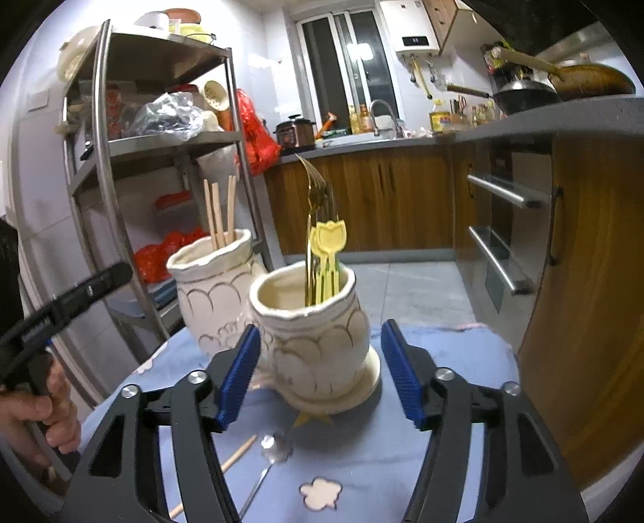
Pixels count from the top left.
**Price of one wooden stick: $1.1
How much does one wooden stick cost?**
One wooden stick costs $1.1.

**Compute the depth of the single wooden chopstick at (239,451) in camera coordinates. Report lengths in mm.**
161

**If I drew a straight line from the gold forks at (316,189) to the yellow tulip-topped utensils at (328,250), how long would it be in mm?**
56

**Find the distance between the yellow tulip-topped utensils at (328,250) and the camera. Report lengths in mm.**
198

**Is it the case that the metal spoon at (270,459) is closer to the camera than the point at (127,199)?**
yes

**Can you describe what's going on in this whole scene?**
A two-jawed gripper with blue tips reaches over a blue cloth toward two white ceramic holders, one with wooden sticks and the other with gold and yellow utensils. A spoon and a wooden stick lie on the cloth. Behind them is a kitchen with wooden cabinets, a grey countertop, pans and a metal shelf rack.

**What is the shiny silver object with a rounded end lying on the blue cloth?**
It is a metal spoon.

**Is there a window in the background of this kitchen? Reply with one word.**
Yes

